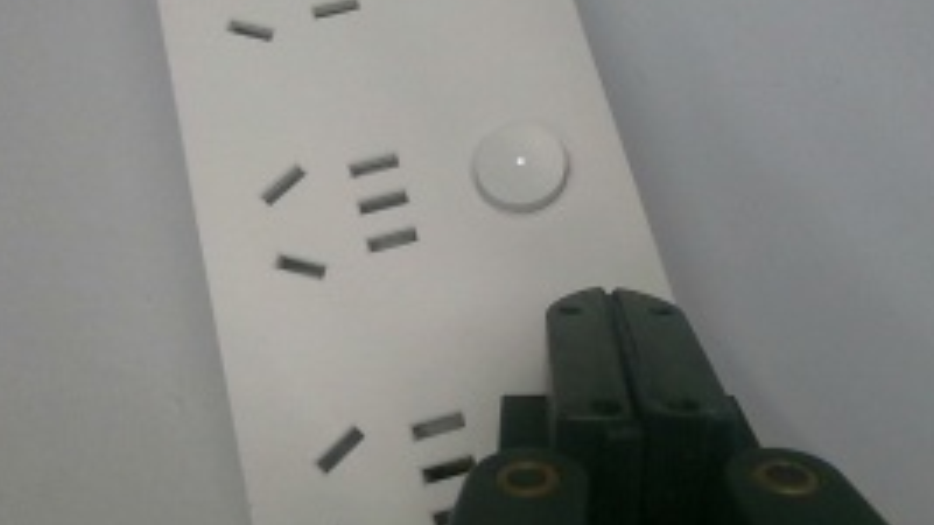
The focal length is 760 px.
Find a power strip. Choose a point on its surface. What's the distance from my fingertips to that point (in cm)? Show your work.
Where the fingertips would meet: at (583, 352), depth ≈ 11.2 cm
Power strip: at (414, 190), depth ≈ 11.6 cm
Ahead = object depth − fingertip depth = 11.6 − 11.2 = 0.4 cm
Right of the fingertips ≈ -2.5 cm
Down from the fingertips ≈ -2.4 cm
Straight-line distance = √(ahead² + right² + down²) = √(0.4² + (-2.5)² + (-2.4)²) = 3.5 cm
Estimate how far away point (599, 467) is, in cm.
7.2
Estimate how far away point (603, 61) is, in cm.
15.7
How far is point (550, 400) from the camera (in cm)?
7.7
